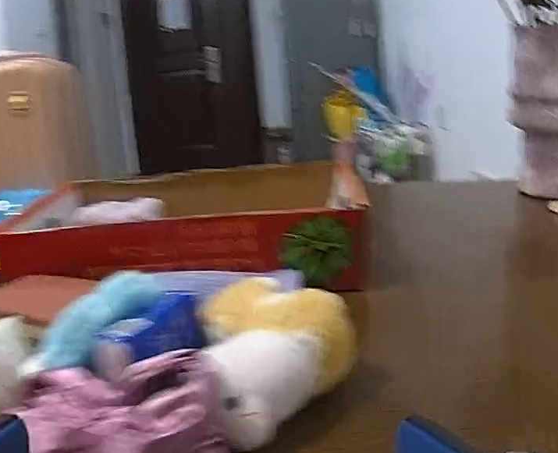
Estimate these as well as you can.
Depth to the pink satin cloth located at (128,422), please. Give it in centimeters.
The camera is 23.4 centimetres from the pink satin cloth located at (128,422).
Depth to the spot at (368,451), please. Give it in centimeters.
The camera is 27.1 centimetres from the spot at (368,451).
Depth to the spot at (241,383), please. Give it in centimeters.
The camera is 26.8 centimetres from the spot at (241,383).
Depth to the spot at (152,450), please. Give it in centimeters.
The camera is 22.4 centimetres from the spot at (152,450).
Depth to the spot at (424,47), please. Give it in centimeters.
The camera is 222.6 centimetres from the spot at (424,47).
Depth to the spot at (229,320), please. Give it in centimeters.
The camera is 33.3 centimetres from the spot at (229,320).
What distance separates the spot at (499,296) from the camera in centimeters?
I'd estimate 44.4 centimetres.
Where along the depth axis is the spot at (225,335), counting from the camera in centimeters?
The spot at (225,335) sits about 33.2 centimetres away.
